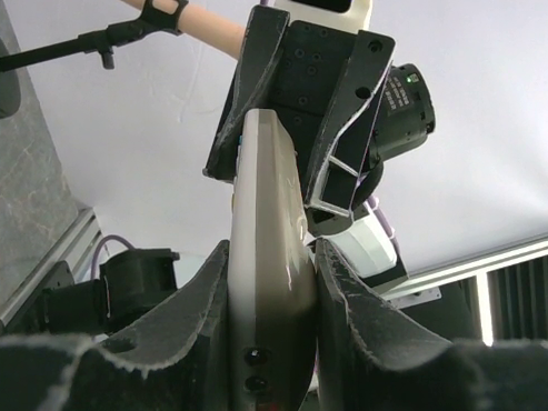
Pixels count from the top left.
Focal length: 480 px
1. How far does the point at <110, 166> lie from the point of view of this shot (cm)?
About 80 centimetres.
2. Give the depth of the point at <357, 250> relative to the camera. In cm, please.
About 53 centimetres.
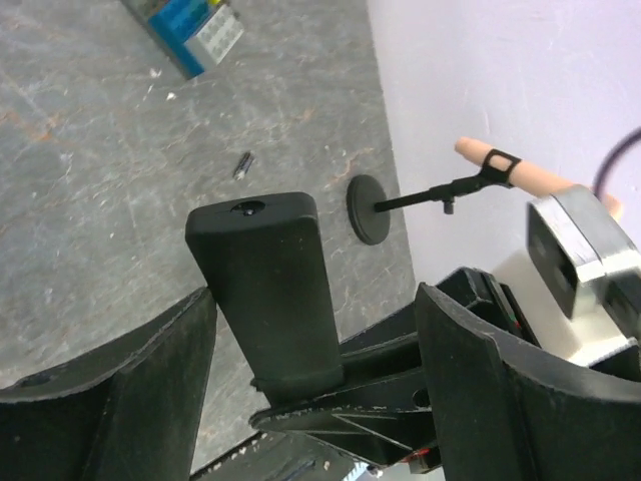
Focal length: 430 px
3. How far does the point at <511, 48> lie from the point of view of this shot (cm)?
About 76 centimetres.
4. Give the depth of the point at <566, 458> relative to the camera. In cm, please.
About 6 centimetres.
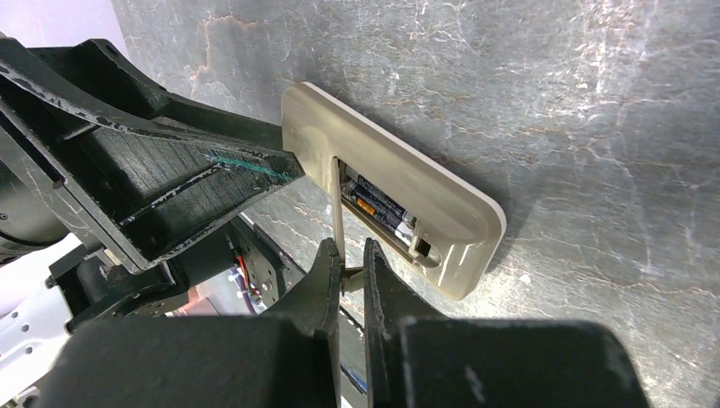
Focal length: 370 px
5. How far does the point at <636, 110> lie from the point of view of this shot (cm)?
About 9 centimetres.
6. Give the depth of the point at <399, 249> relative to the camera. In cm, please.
About 16 centimetres.
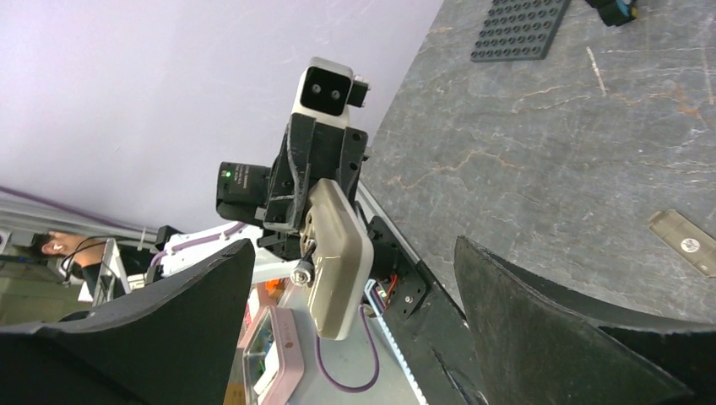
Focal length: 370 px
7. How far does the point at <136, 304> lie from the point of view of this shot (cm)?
About 8 centimetres.
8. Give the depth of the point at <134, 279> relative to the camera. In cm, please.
About 68 centimetres.
